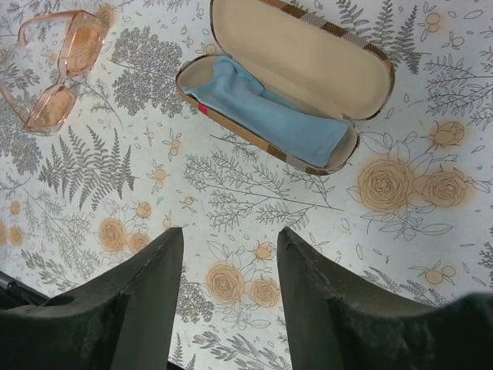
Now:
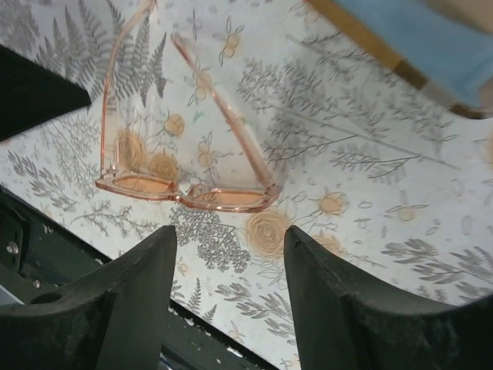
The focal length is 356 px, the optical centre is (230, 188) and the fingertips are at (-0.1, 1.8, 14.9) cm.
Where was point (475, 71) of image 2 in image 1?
[325, 142]
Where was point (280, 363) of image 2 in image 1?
out of view
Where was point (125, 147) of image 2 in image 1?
[110, 232]
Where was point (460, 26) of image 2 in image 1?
[312, 116]
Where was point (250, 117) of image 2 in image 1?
[195, 195]
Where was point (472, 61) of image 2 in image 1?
[320, 137]
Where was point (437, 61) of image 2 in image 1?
[299, 139]
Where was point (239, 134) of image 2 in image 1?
[190, 210]
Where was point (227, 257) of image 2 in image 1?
[197, 309]
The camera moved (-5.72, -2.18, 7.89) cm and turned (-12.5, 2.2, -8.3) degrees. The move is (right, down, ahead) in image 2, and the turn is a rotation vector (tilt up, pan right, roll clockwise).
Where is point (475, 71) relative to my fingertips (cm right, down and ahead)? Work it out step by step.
In image 1: (325, 142)
Lens distortion: small
Corrected for the turn = (325, 142) rotated by (12.5, -2.2, 8.3) degrees = (326, 75)
Disparity in x = 326 − 475 = -149 px
Pixels from centre = 326 − 230 = 96 px
Depth = (focal length × move right − pixels from centre × move ahead) ÷ disparity = (356 × (-5.72) − 96 × 7.89) ÷ (-149) = (-2036.32 − 757.44) ÷ (-149) = -2793.76 ÷ (-149) = 18.8 cm
Right of the camera ≈ 13.1 cm
Down from the camera ≈ -6.3 cm
From the fingertips = (right, down, depth) − fingertips = (13.1, -6.3, 18.8) − (-0.1, 1.8, 14.9) = (13.2, -8.1, 3.9) cm
Would the fingertips close on that exact spot? no
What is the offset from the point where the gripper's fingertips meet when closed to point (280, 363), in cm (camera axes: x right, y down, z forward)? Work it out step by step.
In image 1: out of view, so can't triangulate
Estimated depth ≈ 29.9 cm
Right of the camera = (x − centre x) × depth ÷ focal length = (280 − 230) × 29.9 ÷ 356 = 4.2 cm
Down from the camera = (y − centre y) × depth ÷ focal length = (363 − 188) × 29.9 ÷ 356 = 14.7 cm
From the fingertips = (right, down, depth) − fingertips = (4.2, 14.7, 29.9) − (-0.1, 1.8, 14.9) = (4.3, 12.9, 15.0) cm
Would the fingertips close on that exact spot? no
